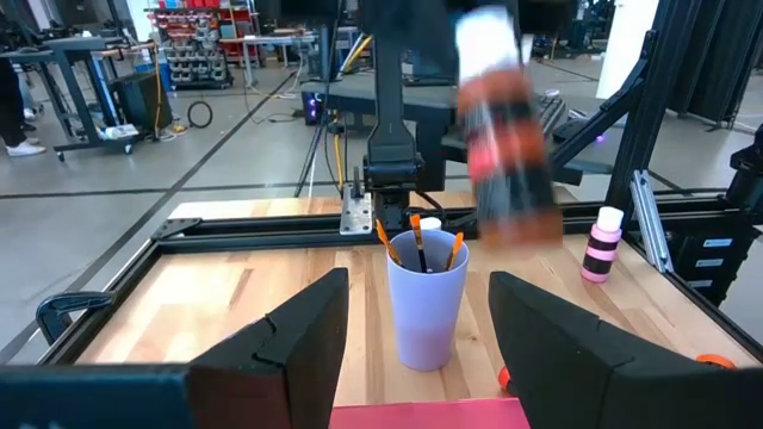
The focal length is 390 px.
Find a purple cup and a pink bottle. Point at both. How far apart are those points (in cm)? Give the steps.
Purple cup: at (425, 293), depth ≈ 34.3 cm
Pink bottle: at (605, 231), depth ≈ 48.1 cm
Gap in the image plane ≈ 24.5 cm
Depth gap = 48.1 − 34.3 = 13.8 cm
Total distance = √(gap in the image plane² + depth gap²) = √(24.5² + 13.8²) = 28.1 cm
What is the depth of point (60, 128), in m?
3.888
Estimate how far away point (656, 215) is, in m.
0.552
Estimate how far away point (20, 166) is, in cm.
331.5
